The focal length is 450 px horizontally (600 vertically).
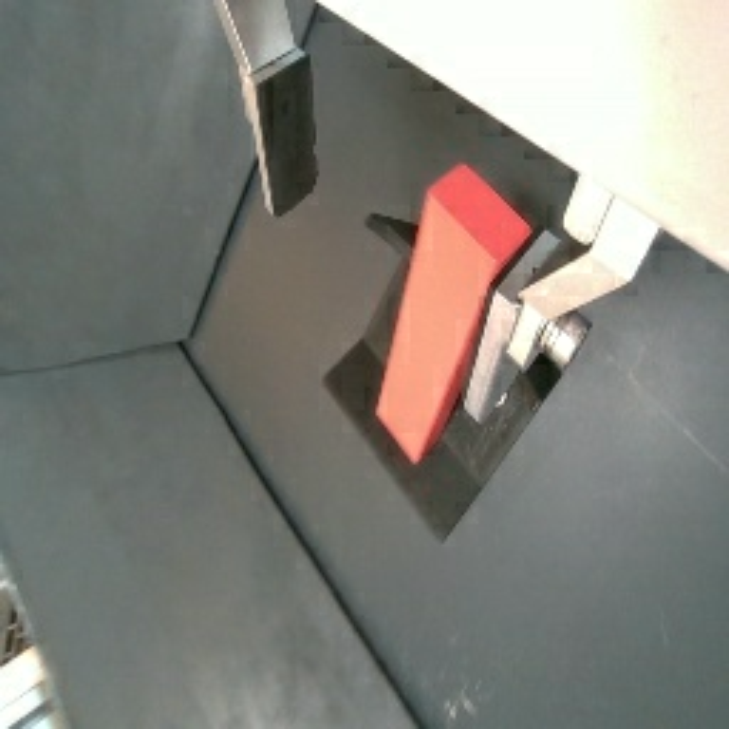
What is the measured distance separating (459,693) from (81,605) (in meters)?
0.316

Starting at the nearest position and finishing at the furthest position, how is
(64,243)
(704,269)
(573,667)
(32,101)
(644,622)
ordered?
(704,269) < (644,622) < (573,667) < (32,101) < (64,243)

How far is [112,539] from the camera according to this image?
39.3cm

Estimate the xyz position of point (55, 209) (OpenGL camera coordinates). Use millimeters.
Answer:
(-264, 102, -387)

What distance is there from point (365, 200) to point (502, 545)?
0.211 meters

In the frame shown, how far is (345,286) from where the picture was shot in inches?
13.89

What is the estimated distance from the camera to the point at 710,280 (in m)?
0.233

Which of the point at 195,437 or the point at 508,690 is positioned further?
the point at 195,437

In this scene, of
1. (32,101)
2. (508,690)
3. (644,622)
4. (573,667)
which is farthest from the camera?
(32,101)

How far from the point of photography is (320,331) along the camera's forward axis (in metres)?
0.370

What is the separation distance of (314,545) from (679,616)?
264mm

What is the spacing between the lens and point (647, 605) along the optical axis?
10.27 inches

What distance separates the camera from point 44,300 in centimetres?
42.1

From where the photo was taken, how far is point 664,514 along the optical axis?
0.828 feet

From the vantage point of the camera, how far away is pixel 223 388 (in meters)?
0.439

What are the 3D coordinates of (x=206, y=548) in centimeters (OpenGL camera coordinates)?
(-13.2, -12.2, -39.0)

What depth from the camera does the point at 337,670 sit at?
0.356 meters

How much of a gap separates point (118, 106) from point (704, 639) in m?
0.487

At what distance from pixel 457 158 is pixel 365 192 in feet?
0.235

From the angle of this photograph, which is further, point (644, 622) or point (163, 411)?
point (163, 411)

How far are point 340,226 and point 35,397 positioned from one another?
0.340m

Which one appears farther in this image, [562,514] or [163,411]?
[163,411]

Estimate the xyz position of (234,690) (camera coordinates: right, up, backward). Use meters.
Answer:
(-0.097, -0.195, -0.351)
